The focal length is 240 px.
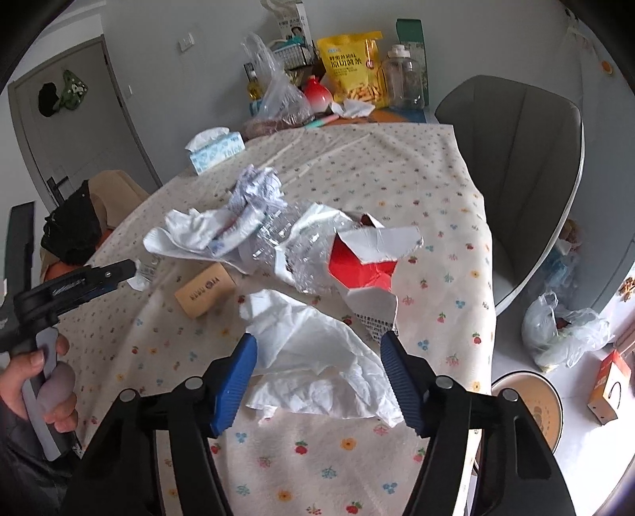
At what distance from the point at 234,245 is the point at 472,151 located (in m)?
0.694

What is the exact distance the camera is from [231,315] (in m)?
0.186

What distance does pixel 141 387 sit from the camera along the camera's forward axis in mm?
150

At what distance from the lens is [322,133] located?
48.7 centimetres

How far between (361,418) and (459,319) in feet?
0.295

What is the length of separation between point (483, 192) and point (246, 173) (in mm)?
657

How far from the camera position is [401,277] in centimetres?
17.6

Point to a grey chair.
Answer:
(516,159)

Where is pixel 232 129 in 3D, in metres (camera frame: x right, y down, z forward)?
(-0.459, -0.766, 1.093)

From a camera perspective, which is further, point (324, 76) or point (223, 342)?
point (324, 76)

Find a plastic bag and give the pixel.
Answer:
[563,334]

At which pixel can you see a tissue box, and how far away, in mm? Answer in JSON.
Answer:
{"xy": [216, 149], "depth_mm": 498}

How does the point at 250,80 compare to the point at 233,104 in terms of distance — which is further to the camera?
the point at 233,104

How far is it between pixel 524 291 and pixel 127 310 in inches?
52.61

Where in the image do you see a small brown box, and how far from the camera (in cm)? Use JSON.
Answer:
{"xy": [204, 290], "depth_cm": 17.1}

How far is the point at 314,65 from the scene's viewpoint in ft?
2.232

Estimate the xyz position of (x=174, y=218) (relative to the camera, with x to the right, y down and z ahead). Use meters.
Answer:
(-0.132, -0.050, 0.194)

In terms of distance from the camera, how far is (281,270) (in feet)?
0.558

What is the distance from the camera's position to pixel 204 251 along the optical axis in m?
0.173

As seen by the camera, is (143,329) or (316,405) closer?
(316,405)

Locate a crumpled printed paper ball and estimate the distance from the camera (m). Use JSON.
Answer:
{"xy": [258, 191], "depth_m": 0.244}

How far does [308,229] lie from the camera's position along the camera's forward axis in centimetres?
18.2

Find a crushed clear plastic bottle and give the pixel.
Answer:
[294,246]
